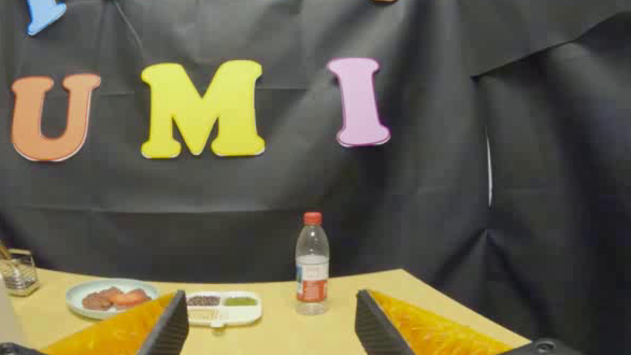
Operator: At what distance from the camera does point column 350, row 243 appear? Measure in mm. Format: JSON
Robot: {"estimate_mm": 1033}
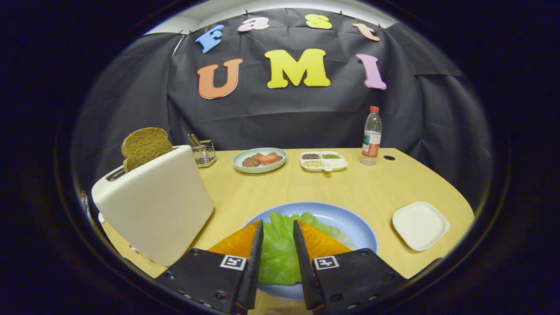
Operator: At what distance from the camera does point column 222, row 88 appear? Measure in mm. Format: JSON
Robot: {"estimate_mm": 685}
